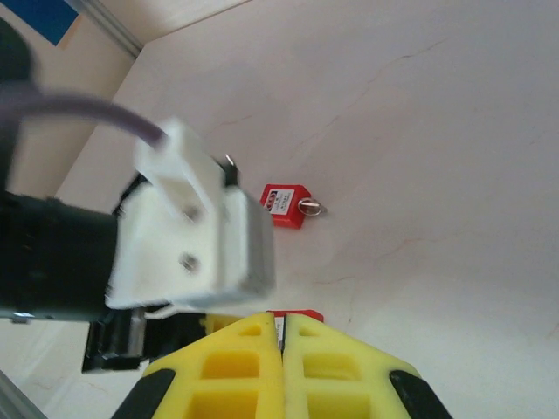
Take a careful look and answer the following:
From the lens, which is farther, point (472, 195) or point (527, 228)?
point (472, 195)

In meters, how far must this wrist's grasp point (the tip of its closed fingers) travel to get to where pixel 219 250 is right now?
0.041

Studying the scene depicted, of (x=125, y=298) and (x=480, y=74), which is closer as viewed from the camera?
(x=125, y=298)

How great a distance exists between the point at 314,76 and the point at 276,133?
0.293ft

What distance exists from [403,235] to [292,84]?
0.261 metres

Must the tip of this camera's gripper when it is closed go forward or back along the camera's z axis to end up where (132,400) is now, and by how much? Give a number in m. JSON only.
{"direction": "back", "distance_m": 0.039}

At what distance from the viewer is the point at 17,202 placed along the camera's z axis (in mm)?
144

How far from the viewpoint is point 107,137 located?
0.676 metres

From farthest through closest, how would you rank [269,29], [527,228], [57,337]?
[269,29]
[57,337]
[527,228]

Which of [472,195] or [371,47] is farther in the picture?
[371,47]

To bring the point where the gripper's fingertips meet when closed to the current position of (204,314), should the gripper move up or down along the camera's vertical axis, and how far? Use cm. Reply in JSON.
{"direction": "down", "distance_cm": 2.2}

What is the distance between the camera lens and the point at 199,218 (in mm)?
130

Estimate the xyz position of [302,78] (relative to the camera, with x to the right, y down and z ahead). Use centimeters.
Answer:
(3.2, -16.6, 43.6)

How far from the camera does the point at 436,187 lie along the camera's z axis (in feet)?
0.910

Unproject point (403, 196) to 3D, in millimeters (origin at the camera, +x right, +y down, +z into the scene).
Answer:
(106, -11, 289)

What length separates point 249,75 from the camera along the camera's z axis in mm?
507

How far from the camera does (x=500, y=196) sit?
0.248 meters

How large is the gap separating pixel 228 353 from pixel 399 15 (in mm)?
440

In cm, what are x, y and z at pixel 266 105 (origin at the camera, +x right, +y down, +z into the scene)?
(-1.4, -13.7, 45.0)

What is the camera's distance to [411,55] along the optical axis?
0.357 metres

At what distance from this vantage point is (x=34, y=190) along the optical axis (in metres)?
0.695

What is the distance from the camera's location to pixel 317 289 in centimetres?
29.1

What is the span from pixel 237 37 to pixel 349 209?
0.426 meters

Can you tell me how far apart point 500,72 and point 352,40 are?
182 mm

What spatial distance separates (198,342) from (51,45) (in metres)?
0.867

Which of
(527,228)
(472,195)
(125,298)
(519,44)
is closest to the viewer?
(125,298)

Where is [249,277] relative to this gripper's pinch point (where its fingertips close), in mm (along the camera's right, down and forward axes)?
(-12, -9, 30)
